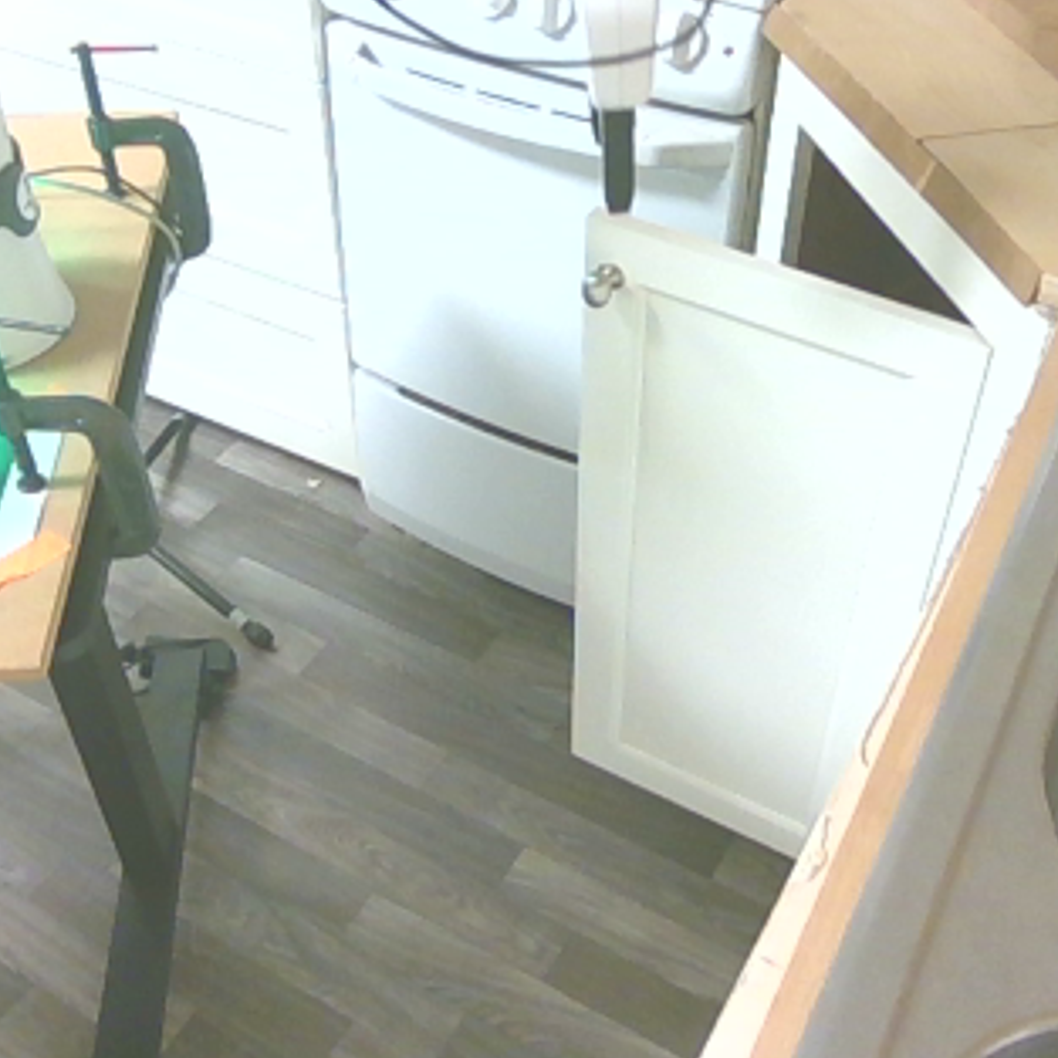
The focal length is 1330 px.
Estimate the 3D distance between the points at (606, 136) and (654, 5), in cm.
11.3
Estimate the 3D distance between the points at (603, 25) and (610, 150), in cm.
11.3
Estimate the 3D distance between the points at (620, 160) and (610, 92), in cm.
8.7
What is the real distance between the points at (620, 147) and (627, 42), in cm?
10.1
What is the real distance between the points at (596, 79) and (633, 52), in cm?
2.7
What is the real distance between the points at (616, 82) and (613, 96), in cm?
1.0
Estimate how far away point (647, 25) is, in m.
0.781
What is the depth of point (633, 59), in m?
0.790
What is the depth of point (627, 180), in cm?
89.6
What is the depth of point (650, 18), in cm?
77.9
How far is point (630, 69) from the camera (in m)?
0.793
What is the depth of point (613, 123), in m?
0.859
